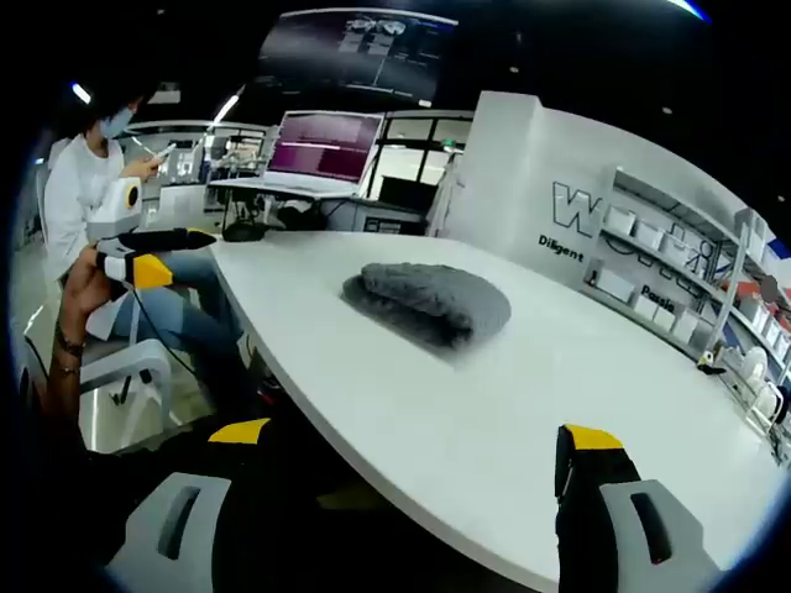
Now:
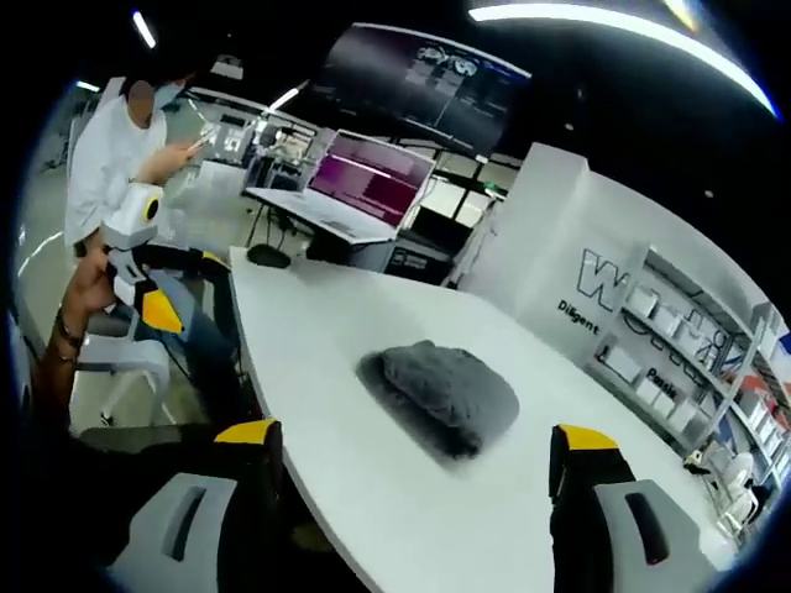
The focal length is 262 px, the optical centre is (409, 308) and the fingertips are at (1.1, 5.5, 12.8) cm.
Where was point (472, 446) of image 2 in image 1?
[465, 328]
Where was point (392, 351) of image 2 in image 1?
[370, 266]
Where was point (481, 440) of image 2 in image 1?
[472, 320]
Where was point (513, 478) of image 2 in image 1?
[519, 368]
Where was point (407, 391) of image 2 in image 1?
[389, 295]
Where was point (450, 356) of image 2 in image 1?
[429, 268]
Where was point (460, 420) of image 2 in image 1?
[445, 305]
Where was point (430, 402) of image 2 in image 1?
[412, 298]
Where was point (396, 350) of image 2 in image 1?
[373, 265]
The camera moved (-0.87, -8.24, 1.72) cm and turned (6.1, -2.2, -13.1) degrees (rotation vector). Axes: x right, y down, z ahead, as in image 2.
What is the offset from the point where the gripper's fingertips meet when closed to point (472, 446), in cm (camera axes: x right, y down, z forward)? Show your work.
In image 1: (465, 328)
Lens distortion: too large to triangulate
Estimated depth ≈ 24.3 cm
Right of the camera ≈ 6.6 cm
Down from the camera ≈ 14.5 cm
Offset = (right, down, depth) - fingertips = (6.6, 14.5, 24.3) - (1.1, 5.5, 12.8) = (5.5, 9.0, 11.5) cm
Between the fingers? no
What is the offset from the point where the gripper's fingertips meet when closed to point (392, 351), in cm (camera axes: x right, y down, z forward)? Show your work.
In image 1: (370, 266)
Lens distortion: small
With the camera's turn undone = (370, 266) rotated by (-6.1, 2.2, 13.1) degrees = (388, 288)
Disparity in y = 288 - 351 = -63 px
Pixels from centre = 288 - 308 = -20 px
Depth = (focal length × move down - pixels from centre × move ahead) / disparity = (262 × (-8.24) - (-20) × 1.72) / (-63) = (-2158.88 - (-34.4)) / (-63) = -2124.48 / (-63) = 33.7 cm
Right of the camera = (x - centre x) × depth / focal length = (392 - 409) × 33.7 / 262 = -2.2 cm
Down from the camera = (y - centre y) × depth / focal length = (351 - 308) × 33.7 / 262 = 5.5 cm
Offset = (right, down, depth) - fingertips = (-2.2, 5.5, 33.7) - (1.1, 5.5, 12.8) = (-3.3, 0.0, 20.9) cm
Between the fingers? no
